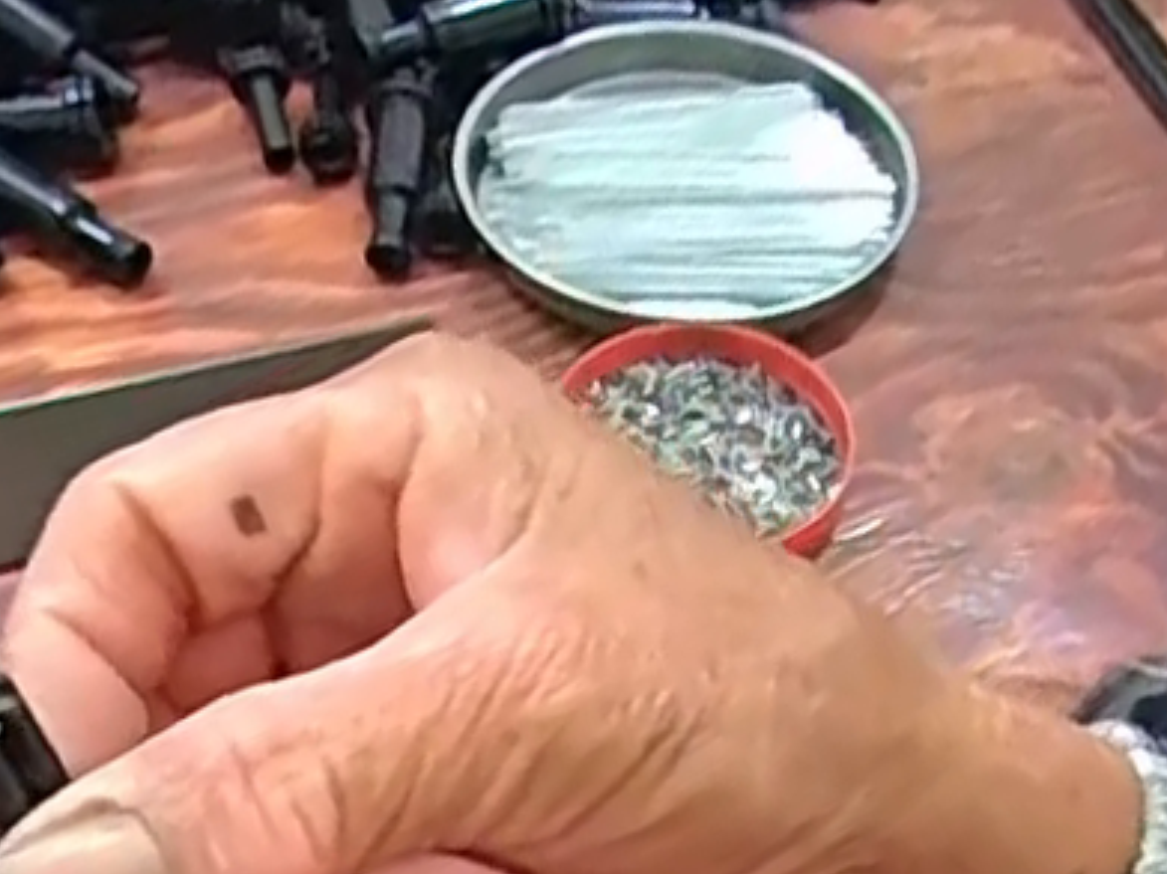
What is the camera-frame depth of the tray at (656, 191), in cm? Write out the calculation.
Opposite edges: (453, 173), (918, 173)
Physical size across the view ≈ 14.1 cm
Size in the image = 918 − 453 = 465 px
Focal length ≈ 1690 px
Depth = focal length × physical size ÷ size in the image = 1690 × 14.1 ÷ 465 = 51.2 cm
